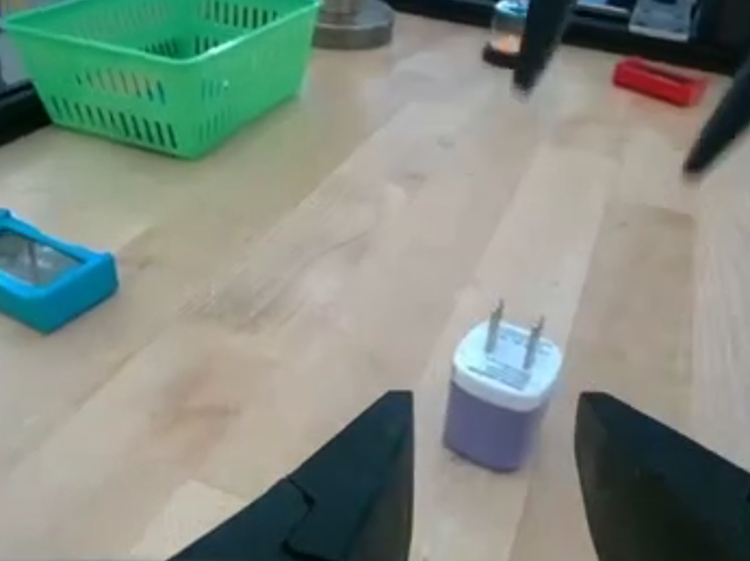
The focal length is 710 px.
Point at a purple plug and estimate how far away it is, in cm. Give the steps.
Position in the image: (501, 384)
Opposite edges: (468, 461), (521, 326)
Size in pixels = sqrt((521 - 468)^2 + (461 - 326)^2) = 145 px
Actual size: about 4.4 cm
Depth = focal length * actual size / size in pixels = 710 * 4.4 / 145 = 21.5 cm
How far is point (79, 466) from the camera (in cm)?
19.8
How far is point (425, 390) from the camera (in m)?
0.240
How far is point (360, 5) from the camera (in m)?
0.561
